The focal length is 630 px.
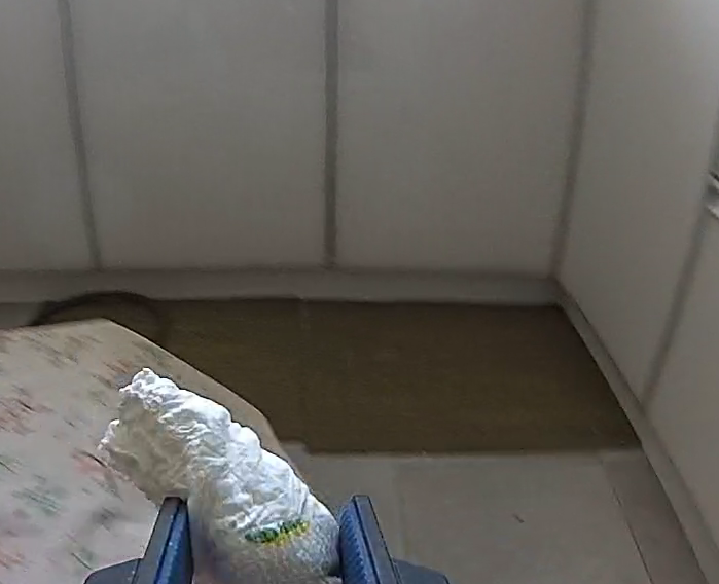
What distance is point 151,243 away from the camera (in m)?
1.032

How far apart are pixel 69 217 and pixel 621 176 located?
0.877m

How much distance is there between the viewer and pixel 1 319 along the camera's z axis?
104.9 cm

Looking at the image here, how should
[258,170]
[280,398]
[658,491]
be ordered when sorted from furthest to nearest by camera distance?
[258,170]
[280,398]
[658,491]

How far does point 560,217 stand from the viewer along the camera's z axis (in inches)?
41.74

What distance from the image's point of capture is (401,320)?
1.099 meters

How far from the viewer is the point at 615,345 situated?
0.872m

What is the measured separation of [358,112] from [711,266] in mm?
559

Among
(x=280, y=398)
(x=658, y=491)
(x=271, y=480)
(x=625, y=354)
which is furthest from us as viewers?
(x=280, y=398)

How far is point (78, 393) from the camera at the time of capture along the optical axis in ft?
1.536

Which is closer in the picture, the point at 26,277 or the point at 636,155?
the point at 636,155

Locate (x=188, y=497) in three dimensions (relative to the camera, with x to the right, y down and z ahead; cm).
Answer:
(-3.2, 3.9, 11.2)

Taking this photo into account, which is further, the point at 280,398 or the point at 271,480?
the point at 280,398

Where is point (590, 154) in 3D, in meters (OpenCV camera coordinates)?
(0.370, -0.222, 0.947)

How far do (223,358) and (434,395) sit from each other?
334mm

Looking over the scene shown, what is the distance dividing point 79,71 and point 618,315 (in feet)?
2.888

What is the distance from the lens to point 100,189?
0.975m

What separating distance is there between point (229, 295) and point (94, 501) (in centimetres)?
75.5

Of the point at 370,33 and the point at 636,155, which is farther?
the point at 370,33

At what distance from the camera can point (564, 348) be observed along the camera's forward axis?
1052 mm

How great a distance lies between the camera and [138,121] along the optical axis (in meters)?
0.926

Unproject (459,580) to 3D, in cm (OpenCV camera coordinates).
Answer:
(11.7, 31.0, 63.8)

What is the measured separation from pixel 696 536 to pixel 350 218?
70.5cm
